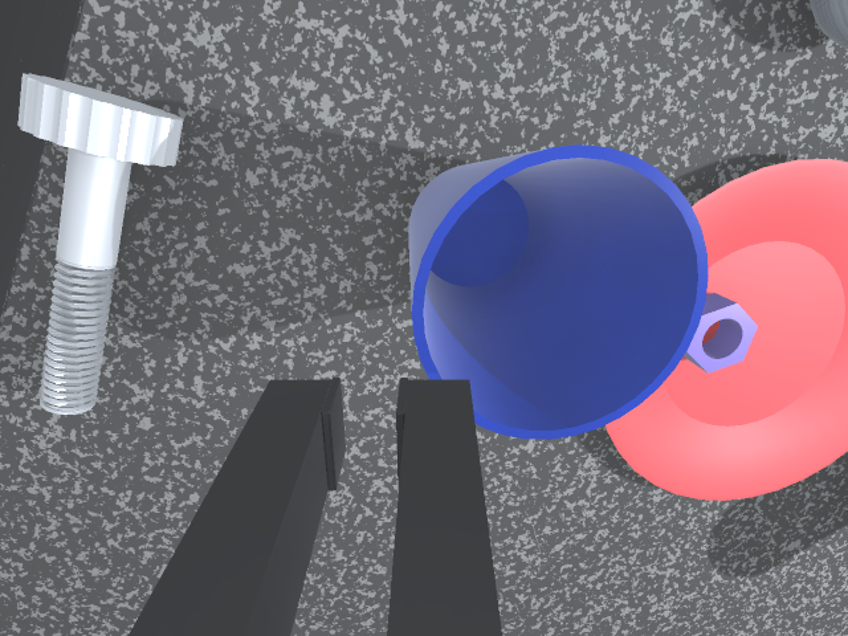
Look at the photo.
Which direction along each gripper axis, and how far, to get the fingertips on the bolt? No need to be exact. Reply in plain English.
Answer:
107 millimeters to the left, 27 millimeters up and 80 millimeters forward from the fingertips.
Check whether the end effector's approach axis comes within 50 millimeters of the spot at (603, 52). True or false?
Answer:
False
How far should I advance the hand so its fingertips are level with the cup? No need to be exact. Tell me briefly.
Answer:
The cup is 99 millimeters ahead.
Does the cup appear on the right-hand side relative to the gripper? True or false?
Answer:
True
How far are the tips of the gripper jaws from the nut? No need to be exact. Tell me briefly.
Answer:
The nut is 221 millimeters away.
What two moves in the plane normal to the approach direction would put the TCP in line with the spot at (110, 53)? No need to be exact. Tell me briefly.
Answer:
107 millimeters to the left and 82 millimeters up.
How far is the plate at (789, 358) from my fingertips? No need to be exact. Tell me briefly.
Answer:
267 millimeters in a straight line.
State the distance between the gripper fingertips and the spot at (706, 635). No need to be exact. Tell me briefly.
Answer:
The gap is 368 millimeters.
